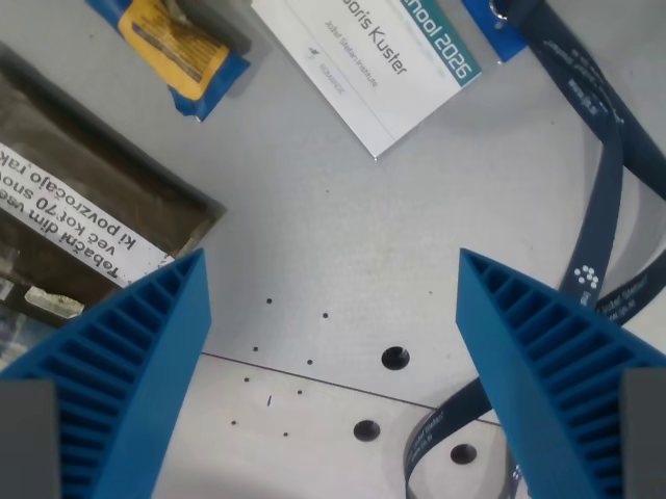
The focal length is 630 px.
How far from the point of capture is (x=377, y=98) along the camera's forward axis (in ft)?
1.099

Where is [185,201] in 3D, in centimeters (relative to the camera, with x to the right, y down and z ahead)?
(-8.4, -3.1, 35.2)

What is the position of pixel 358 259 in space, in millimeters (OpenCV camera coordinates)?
(13, 2, 374)

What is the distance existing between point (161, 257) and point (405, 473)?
22.2 centimetres

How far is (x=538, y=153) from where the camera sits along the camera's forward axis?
0.348 m

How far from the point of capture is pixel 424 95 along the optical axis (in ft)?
1.096

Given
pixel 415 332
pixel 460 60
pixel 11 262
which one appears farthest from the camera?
pixel 415 332

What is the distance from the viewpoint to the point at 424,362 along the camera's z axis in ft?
1.329

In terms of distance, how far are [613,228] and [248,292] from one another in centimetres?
21.3

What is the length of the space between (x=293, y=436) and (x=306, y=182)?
18.1cm

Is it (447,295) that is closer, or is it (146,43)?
(146,43)

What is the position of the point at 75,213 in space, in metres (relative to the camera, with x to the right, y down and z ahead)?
(-0.147, -0.024, 0.356)

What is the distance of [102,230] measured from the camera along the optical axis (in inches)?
14.17

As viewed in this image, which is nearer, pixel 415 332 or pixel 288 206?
pixel 288 206

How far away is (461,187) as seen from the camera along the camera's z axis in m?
0.356

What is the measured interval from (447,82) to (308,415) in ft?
0.757

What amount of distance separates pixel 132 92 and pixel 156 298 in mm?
236

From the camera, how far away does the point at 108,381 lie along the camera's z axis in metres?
0.104

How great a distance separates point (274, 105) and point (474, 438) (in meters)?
0.260

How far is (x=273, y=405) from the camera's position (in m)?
0.419

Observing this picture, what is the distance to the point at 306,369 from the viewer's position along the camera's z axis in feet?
1.336

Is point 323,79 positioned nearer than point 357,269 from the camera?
Yes

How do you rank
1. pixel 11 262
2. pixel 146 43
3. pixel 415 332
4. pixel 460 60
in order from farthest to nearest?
pixel 415 332 > pixel 11 262 > pixel 460 60 > pixel 146 43
